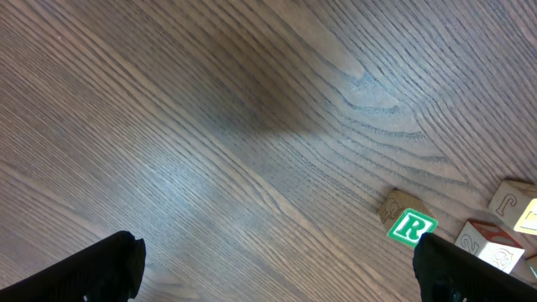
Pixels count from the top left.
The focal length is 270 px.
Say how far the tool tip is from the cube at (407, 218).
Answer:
Roughly 16.3 centimetres
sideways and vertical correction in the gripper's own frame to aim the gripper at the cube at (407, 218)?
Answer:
10.9 centimetres right / 7.0 centimetres down
